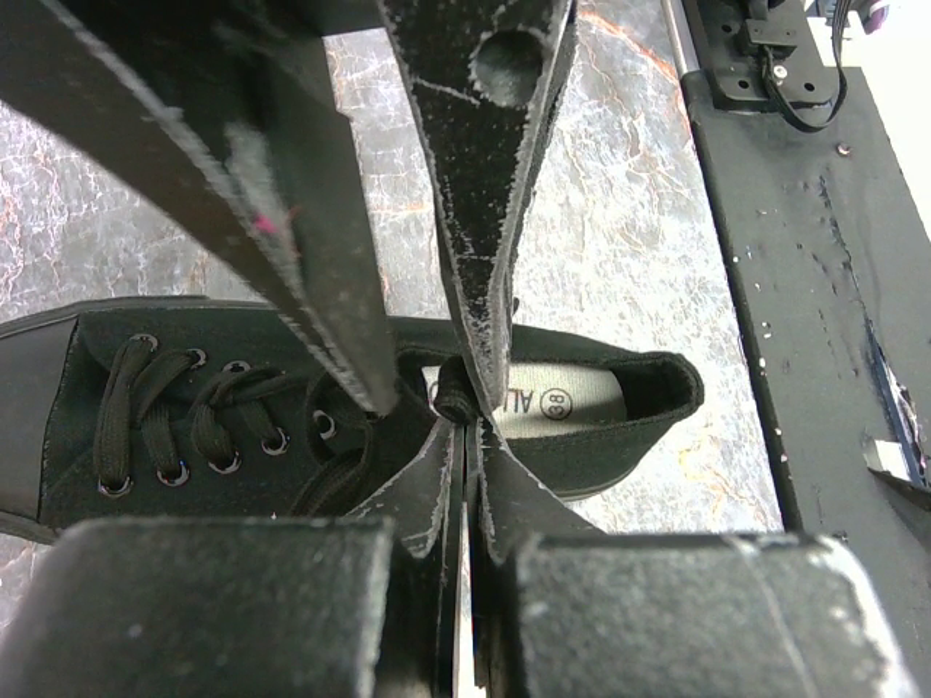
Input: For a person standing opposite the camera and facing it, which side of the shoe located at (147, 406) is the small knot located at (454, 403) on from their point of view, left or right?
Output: left
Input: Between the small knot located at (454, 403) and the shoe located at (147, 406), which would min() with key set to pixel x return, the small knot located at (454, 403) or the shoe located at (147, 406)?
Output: the shoe
